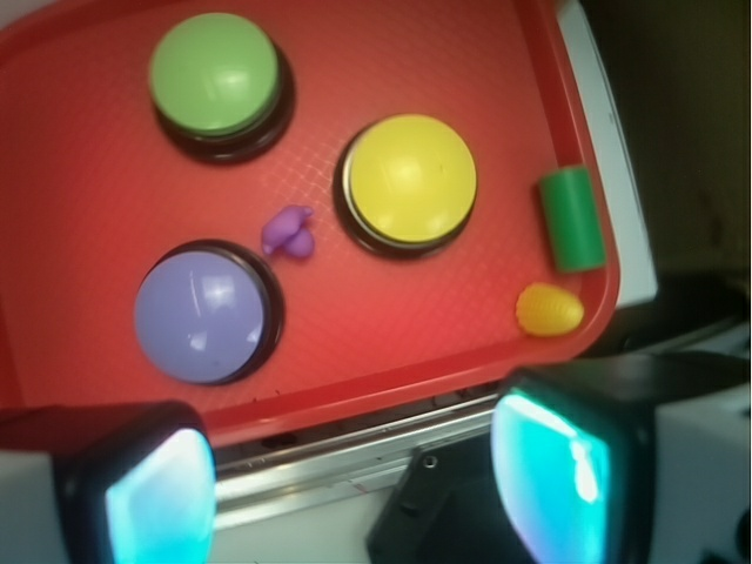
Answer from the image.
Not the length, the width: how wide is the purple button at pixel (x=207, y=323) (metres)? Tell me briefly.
Best guess: 0.080 meters.
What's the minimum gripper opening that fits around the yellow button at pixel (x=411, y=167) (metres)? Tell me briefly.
0.071 meters wide.
